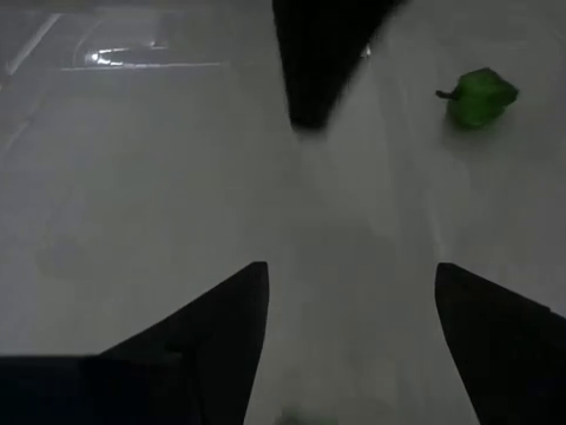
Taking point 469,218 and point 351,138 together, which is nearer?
point 469,218

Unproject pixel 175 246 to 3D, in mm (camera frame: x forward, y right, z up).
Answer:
(189, -51, -16)

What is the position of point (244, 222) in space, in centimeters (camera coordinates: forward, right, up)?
(19.1, -1.8, -0.5)

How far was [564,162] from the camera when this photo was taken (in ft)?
0.617

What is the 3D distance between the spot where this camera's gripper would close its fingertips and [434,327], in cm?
6.2

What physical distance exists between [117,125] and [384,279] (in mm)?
188

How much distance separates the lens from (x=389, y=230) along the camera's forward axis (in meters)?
0.178

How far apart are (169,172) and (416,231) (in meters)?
0.136

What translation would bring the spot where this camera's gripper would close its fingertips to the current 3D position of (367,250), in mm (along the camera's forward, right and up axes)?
(65, 18, 2)

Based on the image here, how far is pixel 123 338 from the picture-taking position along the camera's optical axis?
16.5cm

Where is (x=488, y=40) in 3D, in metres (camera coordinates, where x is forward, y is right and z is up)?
(0.260, 0.148, 0.124)

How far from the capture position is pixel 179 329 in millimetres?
68

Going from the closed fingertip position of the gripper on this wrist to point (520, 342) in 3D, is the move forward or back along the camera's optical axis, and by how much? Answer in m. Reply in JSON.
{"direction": "back", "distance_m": 0.043}

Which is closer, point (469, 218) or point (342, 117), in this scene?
point (469, 218)

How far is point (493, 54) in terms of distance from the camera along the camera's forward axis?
0.250 m

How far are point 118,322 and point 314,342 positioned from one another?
8.4cm

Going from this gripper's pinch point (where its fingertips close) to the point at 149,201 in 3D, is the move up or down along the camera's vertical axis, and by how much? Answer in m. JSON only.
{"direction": "up", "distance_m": 0.026}

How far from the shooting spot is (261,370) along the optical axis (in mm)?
148

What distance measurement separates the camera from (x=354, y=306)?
15.8cm

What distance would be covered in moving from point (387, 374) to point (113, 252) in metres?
0.137

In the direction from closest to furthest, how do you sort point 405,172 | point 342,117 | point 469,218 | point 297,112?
point 297,112, point 469,218, point 405,172, point 342,117

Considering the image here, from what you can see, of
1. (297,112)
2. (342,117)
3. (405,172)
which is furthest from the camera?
(342,117)

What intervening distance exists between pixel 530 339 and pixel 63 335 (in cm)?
17.4

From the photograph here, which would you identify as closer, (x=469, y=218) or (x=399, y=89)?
(x=469, y=218)

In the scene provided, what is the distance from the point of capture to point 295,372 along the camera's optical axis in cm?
14.6

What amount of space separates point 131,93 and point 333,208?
6.53 inches

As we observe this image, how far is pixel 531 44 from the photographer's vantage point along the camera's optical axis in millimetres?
253
